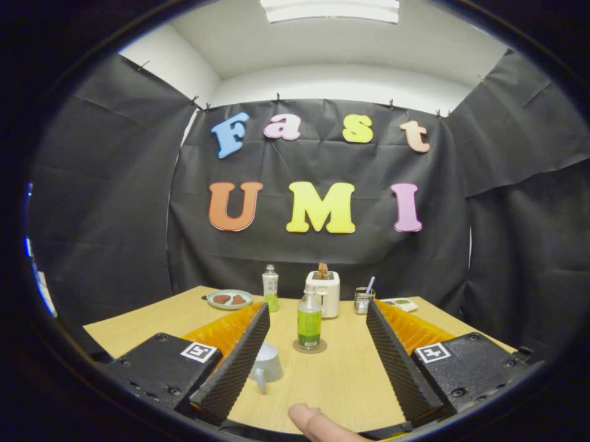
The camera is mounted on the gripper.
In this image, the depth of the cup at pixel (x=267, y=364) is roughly 26.8 centimetres.
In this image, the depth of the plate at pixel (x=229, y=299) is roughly 72.9 centimetres.
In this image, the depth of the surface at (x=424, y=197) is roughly 88.3 centimetres.
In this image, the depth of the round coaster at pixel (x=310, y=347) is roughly 41.7 centimetres.
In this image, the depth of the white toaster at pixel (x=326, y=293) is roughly 62.9 centimetres.
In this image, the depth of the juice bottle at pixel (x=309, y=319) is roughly 42.0 centimetres.
